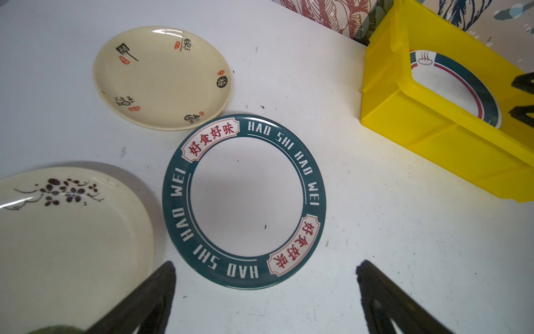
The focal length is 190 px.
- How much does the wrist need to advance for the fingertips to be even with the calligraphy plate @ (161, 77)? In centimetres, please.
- 19.8 centimetres
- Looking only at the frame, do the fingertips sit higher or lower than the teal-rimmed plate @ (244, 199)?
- Lower
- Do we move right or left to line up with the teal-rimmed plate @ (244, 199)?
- Left
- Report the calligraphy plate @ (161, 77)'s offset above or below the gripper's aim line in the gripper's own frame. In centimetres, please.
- Up by 7.1 centimetres
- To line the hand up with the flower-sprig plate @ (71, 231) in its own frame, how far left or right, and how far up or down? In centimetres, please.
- Left by 16.9 centimetres and down by 3.5 centimetres
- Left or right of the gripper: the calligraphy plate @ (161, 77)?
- Left
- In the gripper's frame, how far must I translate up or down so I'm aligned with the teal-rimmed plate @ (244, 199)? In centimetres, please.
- Down by 4.6 centimetres
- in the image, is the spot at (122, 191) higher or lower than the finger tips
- Higher
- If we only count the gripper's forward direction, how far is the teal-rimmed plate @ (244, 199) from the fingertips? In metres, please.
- 0.115 metres
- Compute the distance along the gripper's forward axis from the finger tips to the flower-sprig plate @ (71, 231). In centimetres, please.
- 5.8 centimetres
